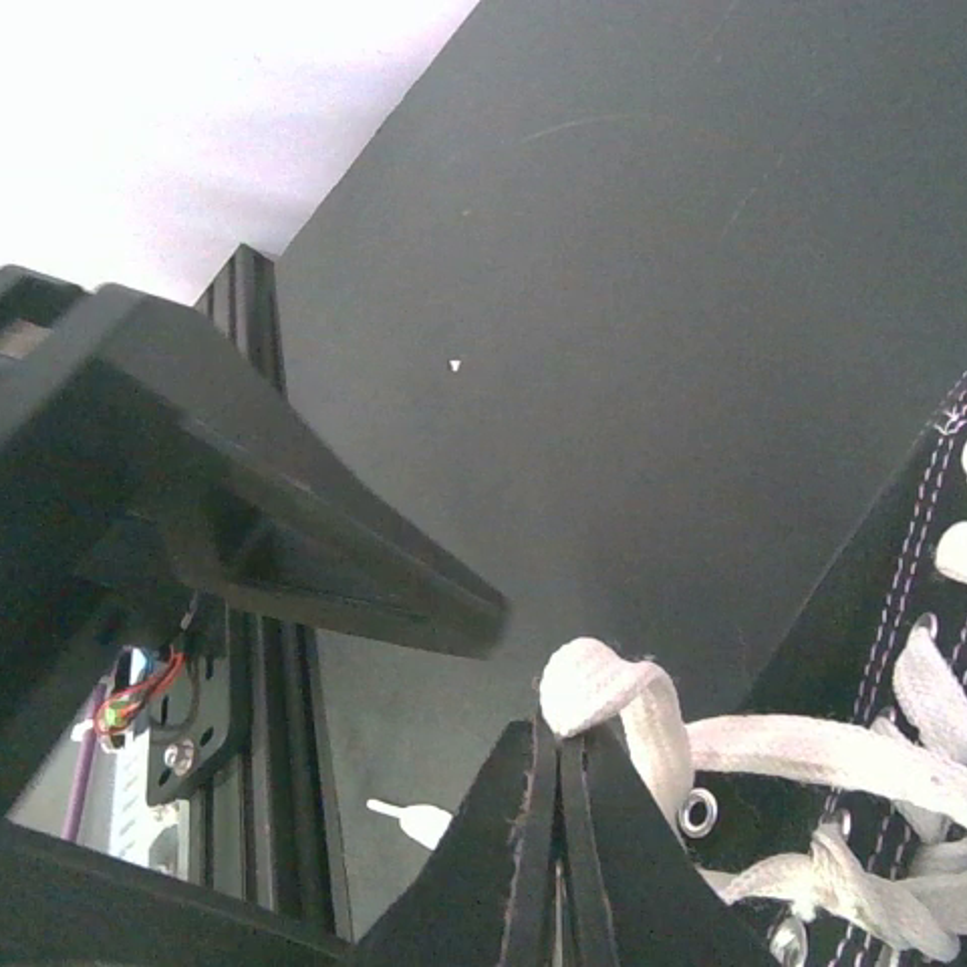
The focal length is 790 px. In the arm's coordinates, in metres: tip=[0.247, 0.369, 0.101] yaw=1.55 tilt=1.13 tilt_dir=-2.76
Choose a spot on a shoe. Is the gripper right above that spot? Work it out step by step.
Shoe: pixel (943, 780)
Going straight down, the gripper lands at: (759, 809)
Offset right in the picture ≈ 0.034 m
Offset up in the picture ≈ -0.001 m
Picture right, in the arm's axes = (cos(yaw), sin(yaw)) = (cos(1.55), sin(1.55)) = (0.021, 1.000)
Picture up, in the arm's axes = (-sin(yaw), cos(yaw)) = (-1.000, 0.021)
Move = offset right · picture right + offset up · picture up = 0.034 · (0.021, 1.000) + (-0.001) · (-1.000, 0.021) = (0.002, 0.034) m
New position = tip + move = (0.247, 0.369) + (0.002, 0.034) = (0.249, 0.403) m
Distance to move = √(0.002² + 0.034²) = 0.034 m
Lined up (within 0.02 m)? 0.034 ≥ 0.02, so no
